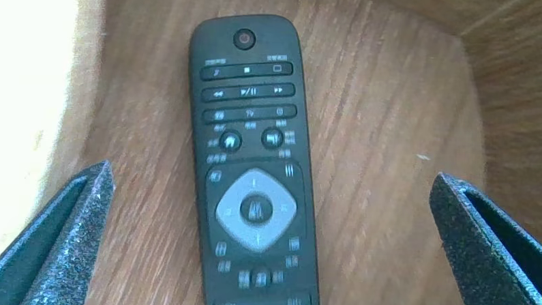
Prompt: Could you estimate how far the point at <35, 7> is from the camera? Give it in m. Number only.
Response: 0.125

Prompt: What distance is there between the point at <449, 119> and the point at <405, 79>? Give it in m. Number only.
Response: 0.027

Prompt: Okay, the point at <418, 97> versus the point at <55, 25>: which one's closer to the camera?
Response: point at <55, 25>

